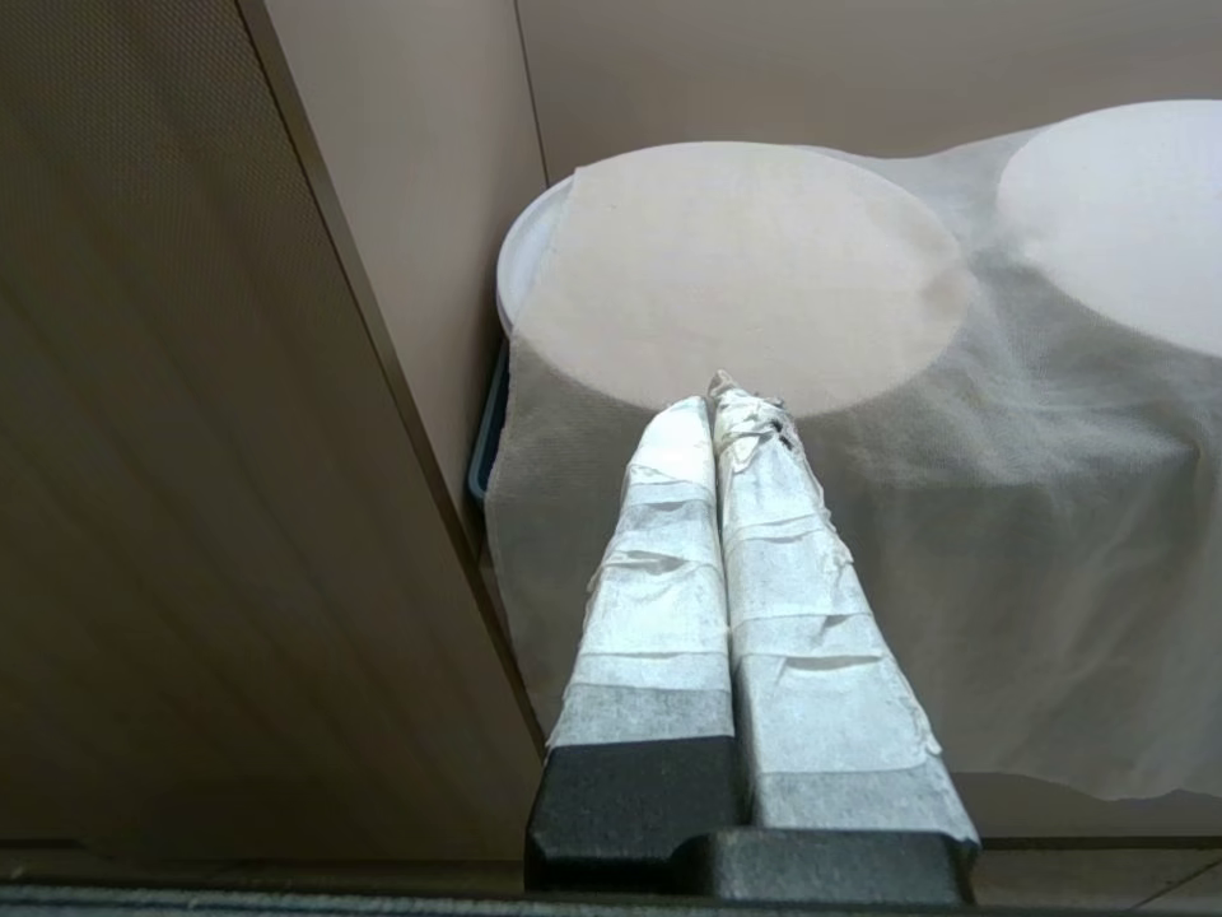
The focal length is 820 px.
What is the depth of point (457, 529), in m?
0.365
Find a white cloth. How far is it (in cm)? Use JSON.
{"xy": [973, 510], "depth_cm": 36.0}
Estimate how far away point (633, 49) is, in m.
0.554
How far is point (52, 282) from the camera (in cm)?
27.1
